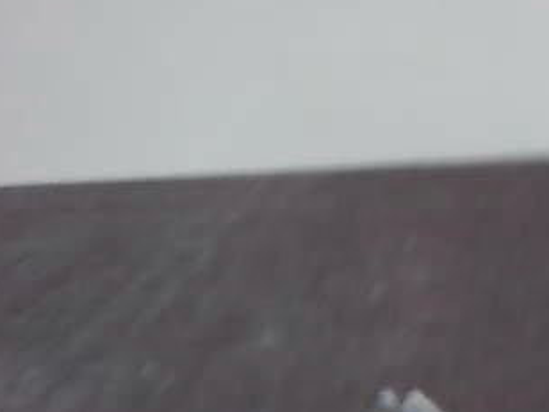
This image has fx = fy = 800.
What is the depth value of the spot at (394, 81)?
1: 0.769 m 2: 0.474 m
1
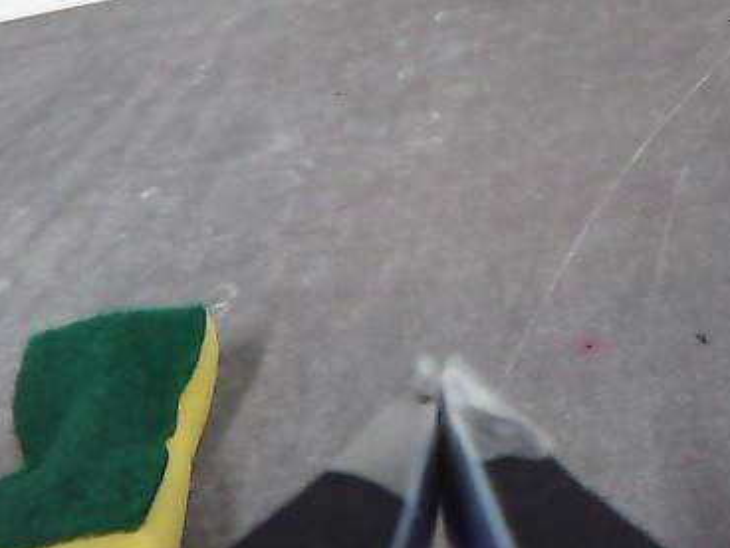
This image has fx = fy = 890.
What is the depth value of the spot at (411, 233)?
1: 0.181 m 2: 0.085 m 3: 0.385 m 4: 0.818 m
3
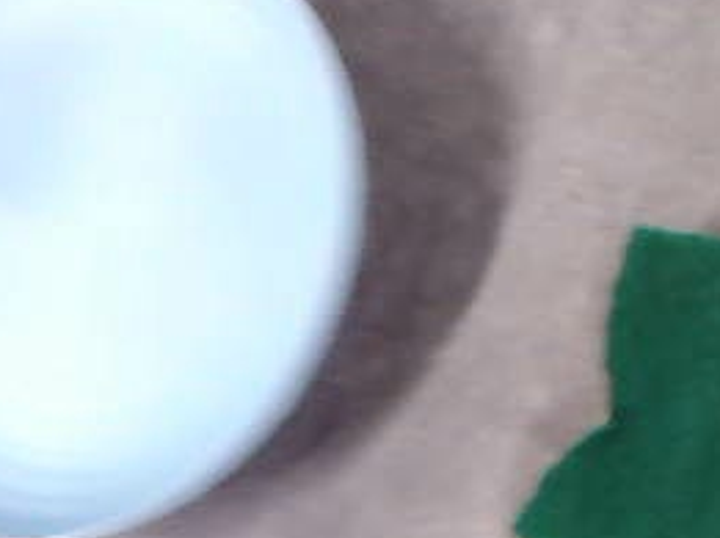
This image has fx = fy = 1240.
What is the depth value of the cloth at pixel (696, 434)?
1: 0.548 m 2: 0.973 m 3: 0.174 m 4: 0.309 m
4
